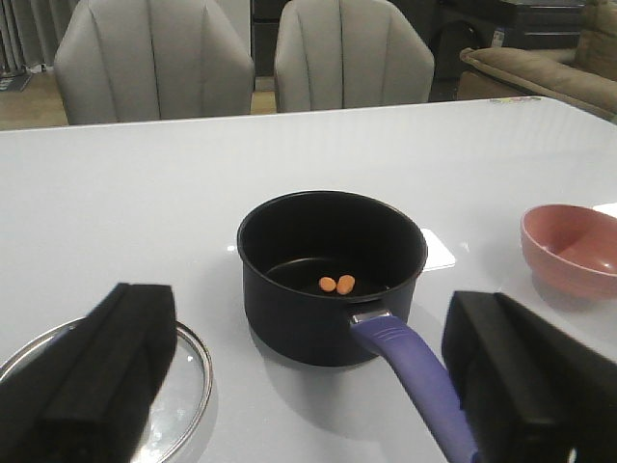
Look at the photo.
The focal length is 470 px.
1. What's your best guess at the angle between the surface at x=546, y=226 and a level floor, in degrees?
64
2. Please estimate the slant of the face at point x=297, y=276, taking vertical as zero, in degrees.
87
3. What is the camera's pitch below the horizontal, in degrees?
34
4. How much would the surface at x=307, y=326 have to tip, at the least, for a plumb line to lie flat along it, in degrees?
5
